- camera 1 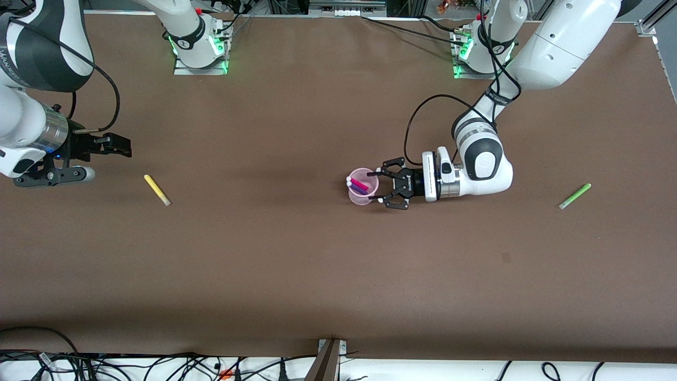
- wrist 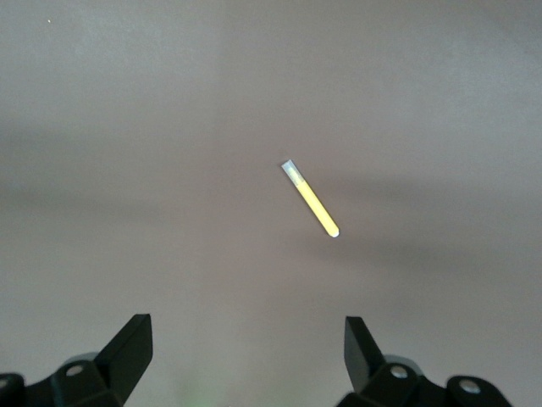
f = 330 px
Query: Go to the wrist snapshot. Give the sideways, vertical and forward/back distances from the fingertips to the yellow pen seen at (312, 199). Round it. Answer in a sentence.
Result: The move that takes the tool tip to the yellow pen seen at (312, 199), in its own frame, is 7 cm to the right, 3 cm up and 32 cm forward.
